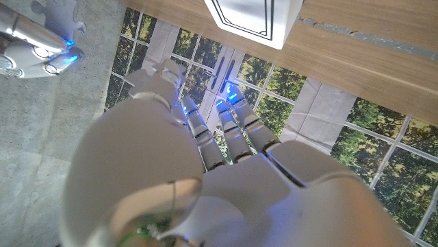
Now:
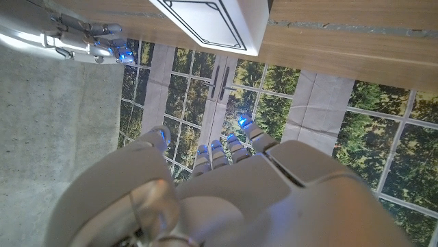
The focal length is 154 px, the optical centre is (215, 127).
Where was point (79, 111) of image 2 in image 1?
[60, 76]
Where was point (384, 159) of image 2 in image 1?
[371, 177]
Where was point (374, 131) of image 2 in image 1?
[366, 149]
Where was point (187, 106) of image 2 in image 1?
[184, 92]
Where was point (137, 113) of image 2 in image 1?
[127, 91]
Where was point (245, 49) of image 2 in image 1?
[270, 39]
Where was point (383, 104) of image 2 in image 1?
[379, 125]
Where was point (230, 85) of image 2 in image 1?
[233, 79]
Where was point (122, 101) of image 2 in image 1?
[112, 76]
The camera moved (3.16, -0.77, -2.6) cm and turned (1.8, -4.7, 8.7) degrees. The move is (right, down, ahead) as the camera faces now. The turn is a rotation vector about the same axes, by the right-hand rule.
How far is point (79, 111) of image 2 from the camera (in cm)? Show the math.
Same point in image 1: (60, 76)
Lens distortion: small, but non-square pixels can throw off triangulation
Depth by eye: about 79.7 cm
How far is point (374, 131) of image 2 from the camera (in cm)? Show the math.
Same point in image 1: (366, 149)
Lens distortion: small
Without the rotation = (366, 149) rotated by (-1.8, 4.7, -8.7) degrees = (396, 130)
Shift in x = 396 - 374 = 22 px
Pixels from centre = 396 - 215 = 181 px
Depth = (focal length * move right - pixels from centre * move ahead) / shift = (154 * 3.16 - 181 * (-2.6)) / 22 = (486.64 - (-470.6)) / 22 = 957.24 / 22 = 43.5 cm
